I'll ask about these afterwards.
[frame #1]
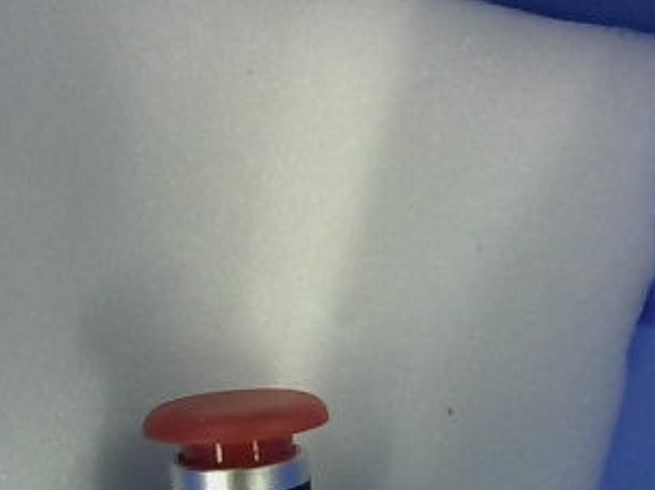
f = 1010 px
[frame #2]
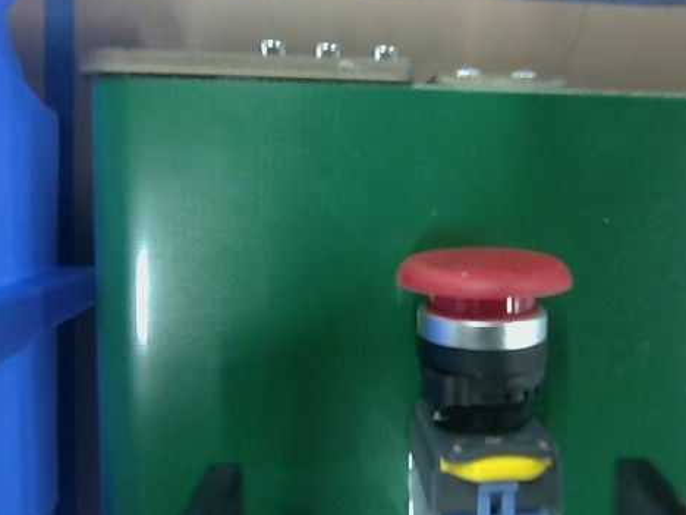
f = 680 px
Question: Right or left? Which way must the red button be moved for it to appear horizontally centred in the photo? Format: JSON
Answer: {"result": "left"}

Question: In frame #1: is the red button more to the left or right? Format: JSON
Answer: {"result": "left"}

